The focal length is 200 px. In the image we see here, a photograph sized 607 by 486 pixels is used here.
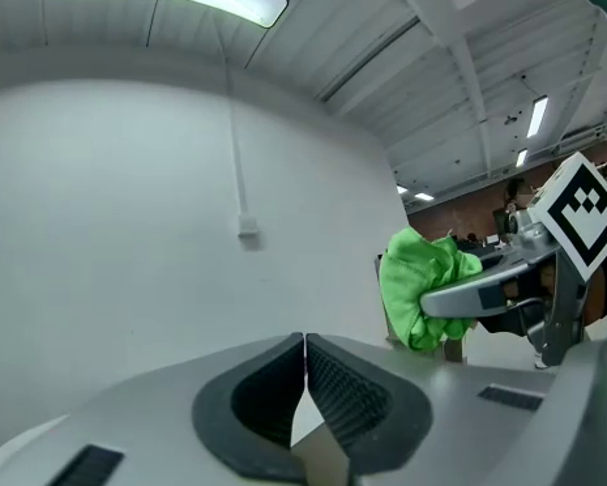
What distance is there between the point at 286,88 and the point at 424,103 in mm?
1643

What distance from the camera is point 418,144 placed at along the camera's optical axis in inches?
103.99

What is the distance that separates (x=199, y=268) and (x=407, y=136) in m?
3.01

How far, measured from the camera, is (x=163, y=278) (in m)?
0.61

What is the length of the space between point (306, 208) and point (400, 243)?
0.95 metres

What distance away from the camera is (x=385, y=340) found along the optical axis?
1345mm

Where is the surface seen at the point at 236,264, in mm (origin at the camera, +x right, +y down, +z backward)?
(-278, 91, -799)

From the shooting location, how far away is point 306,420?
2.015 ft

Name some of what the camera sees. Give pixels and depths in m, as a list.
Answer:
- cloth (418, 286): 0.191 m

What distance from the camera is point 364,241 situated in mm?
1416

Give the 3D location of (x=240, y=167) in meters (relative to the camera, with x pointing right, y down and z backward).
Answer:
(-0.308, -0.370, -0.910)

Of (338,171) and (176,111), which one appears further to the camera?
(338,171)

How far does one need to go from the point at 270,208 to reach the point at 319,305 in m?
0.56

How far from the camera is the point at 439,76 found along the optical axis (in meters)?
1.38

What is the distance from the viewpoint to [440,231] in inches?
209.68

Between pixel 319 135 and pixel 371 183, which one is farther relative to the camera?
pixel 371 183

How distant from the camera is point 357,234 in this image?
4.498 ft

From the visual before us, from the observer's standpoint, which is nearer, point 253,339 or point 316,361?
point 316,361
